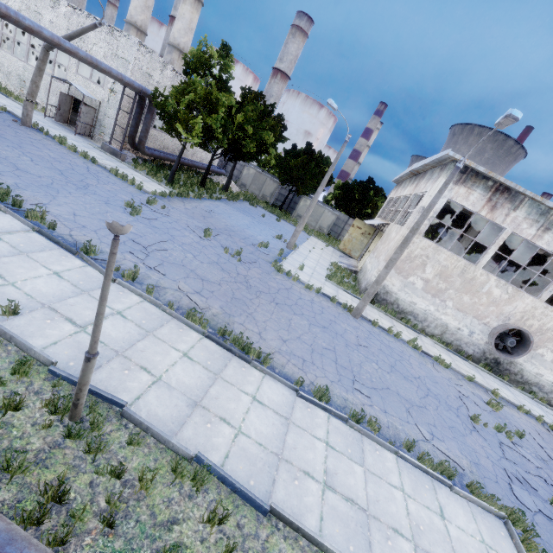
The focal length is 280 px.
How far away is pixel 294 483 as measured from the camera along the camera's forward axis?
5.27 m

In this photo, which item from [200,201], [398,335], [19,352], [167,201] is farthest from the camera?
[200,201]

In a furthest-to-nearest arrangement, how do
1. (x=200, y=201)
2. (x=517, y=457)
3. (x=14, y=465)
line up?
(x=200, y=201) → (x=517, y=457) → (x=14, y=465)

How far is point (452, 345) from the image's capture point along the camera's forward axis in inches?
727

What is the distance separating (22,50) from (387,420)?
150 feet

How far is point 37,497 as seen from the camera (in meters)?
3.51

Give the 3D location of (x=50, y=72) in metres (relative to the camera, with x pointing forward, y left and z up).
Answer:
(31.20, 25.50, 23.06)

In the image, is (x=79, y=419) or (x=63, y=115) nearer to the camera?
(x=79, y=419)

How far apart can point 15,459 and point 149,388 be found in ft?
7.26

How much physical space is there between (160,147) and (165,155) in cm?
289

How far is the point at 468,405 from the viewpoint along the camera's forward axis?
11930 millimetres

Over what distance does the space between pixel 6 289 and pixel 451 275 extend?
20525mm

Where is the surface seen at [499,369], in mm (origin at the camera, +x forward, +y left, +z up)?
(18250, -14743, -6131)

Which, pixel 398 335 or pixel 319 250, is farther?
pixel 319 250

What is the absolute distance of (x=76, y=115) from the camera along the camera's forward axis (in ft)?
91.3

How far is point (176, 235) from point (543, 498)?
16.5m

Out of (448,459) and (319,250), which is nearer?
(448,459)

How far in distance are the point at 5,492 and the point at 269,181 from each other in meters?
37.7

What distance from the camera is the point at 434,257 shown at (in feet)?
57.5

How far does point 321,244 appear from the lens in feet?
103

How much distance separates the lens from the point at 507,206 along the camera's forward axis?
1597cm

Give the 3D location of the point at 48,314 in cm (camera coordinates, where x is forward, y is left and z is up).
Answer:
(595, 490, -83)

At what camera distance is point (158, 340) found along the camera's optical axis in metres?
6.82
